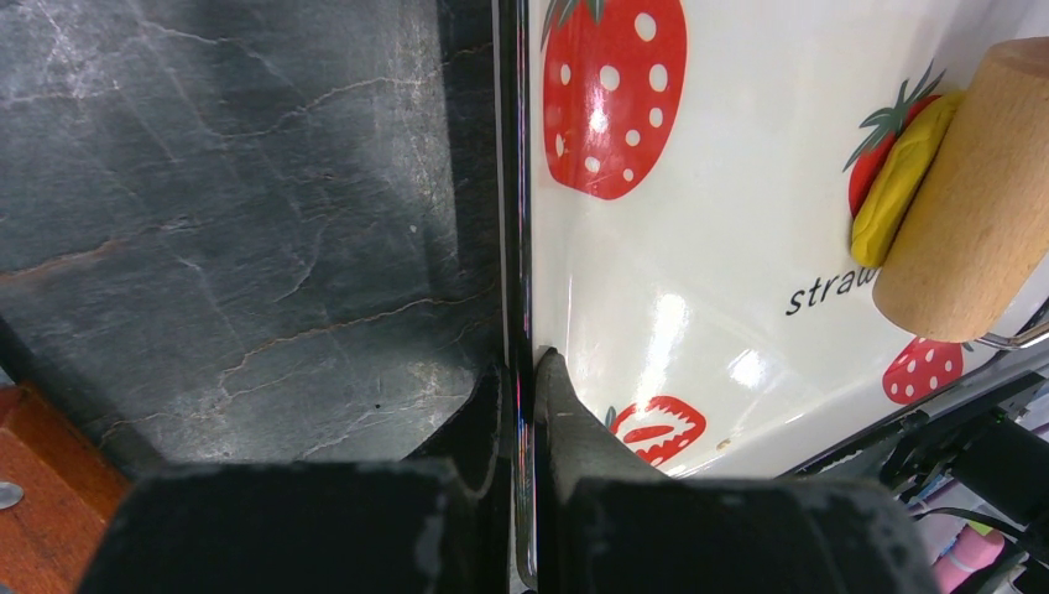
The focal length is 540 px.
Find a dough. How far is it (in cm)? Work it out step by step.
Location: (898, 182)
Edges: (884, 165), (919, 183)
Span in the image = √((919 - 884)² + (183 - 165)²) = 39 px
Physical span ≈ 1.3 cm
Depth = focal length × physical span / span in the image = 540 × 1.3 / 39 = 18.0 cm
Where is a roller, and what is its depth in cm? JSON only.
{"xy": [976, 198], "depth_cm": 16.6}
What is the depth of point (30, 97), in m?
0.078
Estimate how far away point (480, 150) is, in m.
0.116
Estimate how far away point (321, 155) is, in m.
0.101
